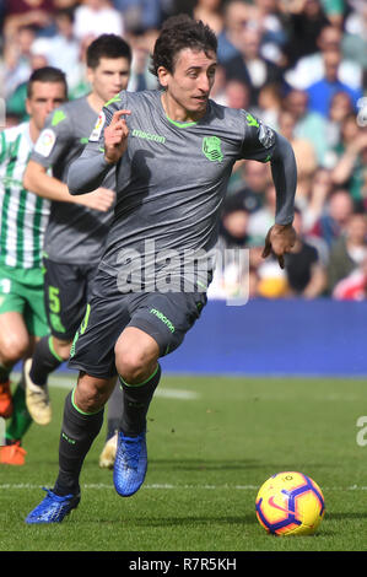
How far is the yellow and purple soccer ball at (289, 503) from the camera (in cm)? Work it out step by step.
Opposite edges: (255, 503), (324, 503)
True size ≈ 31.7 cm
Size in the image = 324 - 255 = 69 px
Focal length ≈ 1150 px
Distance from the camera = focal length * true size / size in the image = 1150 * 31.7 / 69 = 528.3 cm
